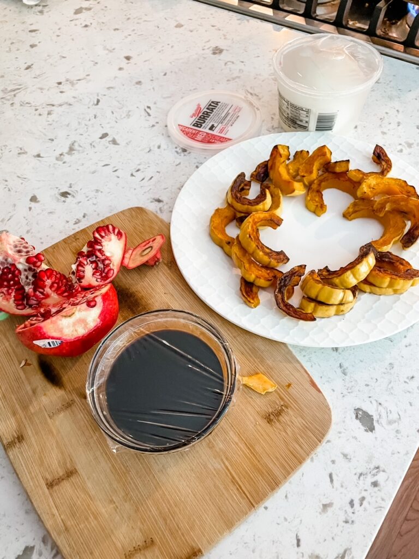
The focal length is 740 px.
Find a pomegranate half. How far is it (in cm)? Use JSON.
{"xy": [72, 323], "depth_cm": 66.7}
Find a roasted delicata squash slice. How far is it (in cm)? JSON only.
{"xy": [385, 220], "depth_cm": 75.8}
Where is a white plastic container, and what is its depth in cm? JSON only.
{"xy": [324, 82], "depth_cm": 80.0}
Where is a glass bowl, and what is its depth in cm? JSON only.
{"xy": [161, 381], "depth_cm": 64.9}
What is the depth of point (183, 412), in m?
0.64
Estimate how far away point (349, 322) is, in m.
0.69
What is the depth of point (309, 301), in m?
0.69
